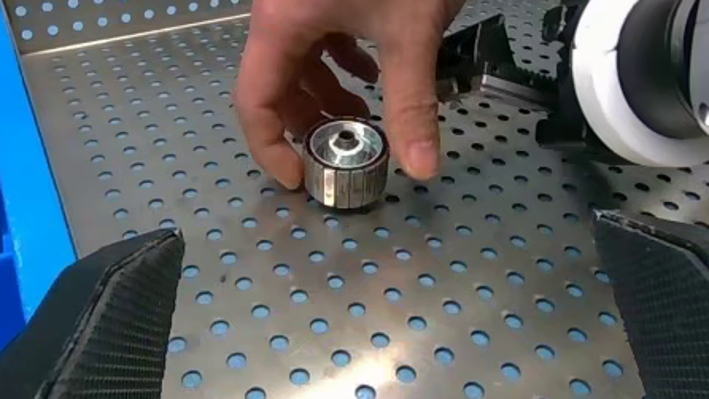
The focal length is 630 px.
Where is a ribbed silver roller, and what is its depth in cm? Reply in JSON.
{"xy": [344, 150], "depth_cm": 27.3}
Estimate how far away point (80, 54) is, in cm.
38.8
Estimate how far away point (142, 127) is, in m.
0.32
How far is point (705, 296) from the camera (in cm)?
7.5
